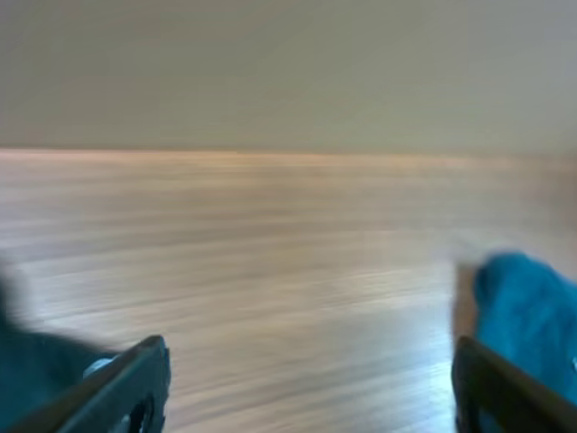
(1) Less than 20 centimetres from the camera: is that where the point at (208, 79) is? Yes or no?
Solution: no
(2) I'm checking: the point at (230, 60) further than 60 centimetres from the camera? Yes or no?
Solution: no
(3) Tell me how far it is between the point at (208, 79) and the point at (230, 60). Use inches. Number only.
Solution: 1.0
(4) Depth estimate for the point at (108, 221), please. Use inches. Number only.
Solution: 12.9
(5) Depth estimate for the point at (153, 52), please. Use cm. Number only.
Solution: 27.9
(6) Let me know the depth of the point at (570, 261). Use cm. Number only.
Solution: 42.9
